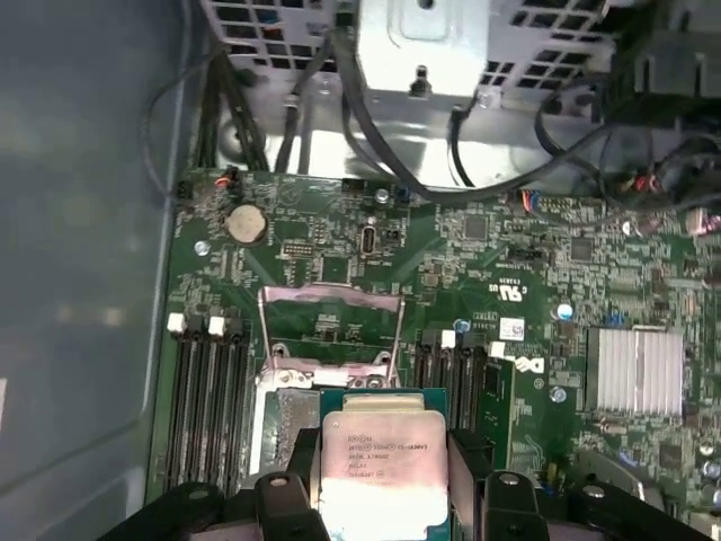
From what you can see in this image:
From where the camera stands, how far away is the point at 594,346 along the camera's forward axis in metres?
0.231

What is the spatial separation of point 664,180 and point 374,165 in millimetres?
159

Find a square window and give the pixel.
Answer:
(330, 295)

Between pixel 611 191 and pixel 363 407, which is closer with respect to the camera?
pixel 363 407

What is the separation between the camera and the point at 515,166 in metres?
0.259

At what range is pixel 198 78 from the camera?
25.8 centimetres

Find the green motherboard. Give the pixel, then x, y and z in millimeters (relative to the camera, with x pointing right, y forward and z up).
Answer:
(338, 242), at (-10, 242, 18)

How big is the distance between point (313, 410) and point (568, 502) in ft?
0.463

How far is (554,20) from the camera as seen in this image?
19.7 cm

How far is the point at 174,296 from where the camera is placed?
239 mm

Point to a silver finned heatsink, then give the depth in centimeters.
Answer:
[639,370], 22.7 centimeters

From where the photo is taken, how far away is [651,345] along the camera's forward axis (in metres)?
0.229

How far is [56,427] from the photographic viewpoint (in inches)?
6.31

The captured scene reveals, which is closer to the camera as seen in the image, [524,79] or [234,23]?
[234,23]

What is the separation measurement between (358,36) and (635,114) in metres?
0.123

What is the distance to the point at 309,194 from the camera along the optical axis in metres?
0.244

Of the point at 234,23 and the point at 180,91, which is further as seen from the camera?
the point at 180,91

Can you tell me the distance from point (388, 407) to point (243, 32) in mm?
193

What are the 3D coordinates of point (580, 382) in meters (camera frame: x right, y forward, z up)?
(0.118, 0.236, -0.057)

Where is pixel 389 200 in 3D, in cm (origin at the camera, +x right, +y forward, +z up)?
(1.7, 24.4, 4.1)
